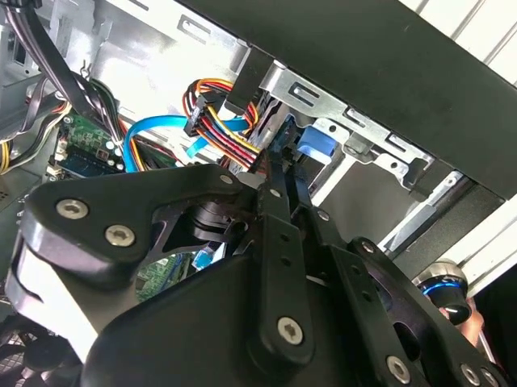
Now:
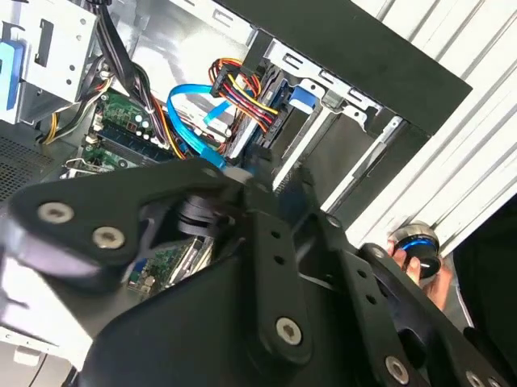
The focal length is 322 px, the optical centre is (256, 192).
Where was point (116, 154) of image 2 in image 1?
hidden
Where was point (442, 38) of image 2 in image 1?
[485, 47]
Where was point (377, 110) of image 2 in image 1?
[427, 163]
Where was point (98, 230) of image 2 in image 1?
on the gripper
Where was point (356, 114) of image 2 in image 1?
[393, 165]
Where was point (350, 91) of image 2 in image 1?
[388, 137]
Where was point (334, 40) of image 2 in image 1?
[371, 64]
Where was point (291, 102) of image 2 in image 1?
[300, 149]
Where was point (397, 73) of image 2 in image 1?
[464, 114]
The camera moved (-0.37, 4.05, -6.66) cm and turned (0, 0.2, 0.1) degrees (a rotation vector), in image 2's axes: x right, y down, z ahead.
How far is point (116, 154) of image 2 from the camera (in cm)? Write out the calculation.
In image 1: hidden, so can't triangulate
Estimated depth ≈ 39.1 cm
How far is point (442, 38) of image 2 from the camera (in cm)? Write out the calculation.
In image 1: (485, 47)
Lens distortion: small
Corrected for the turn = (485, 47) rotated by (0, -0.2, -0.1) degrees = (483, 47)
Disparity in x = 483 − 442 = 41 px
Pixels from centre = 483 − 256 = 227 px
Depth = (focal length × move right − pixels from centre × move ahead) / disparity = (322 × (-0.37) − 227 × (-6.66)) / 41 = (-119.14 − (-1511.82)) / 41 = 1392.68 / 41 = 34.0 cm
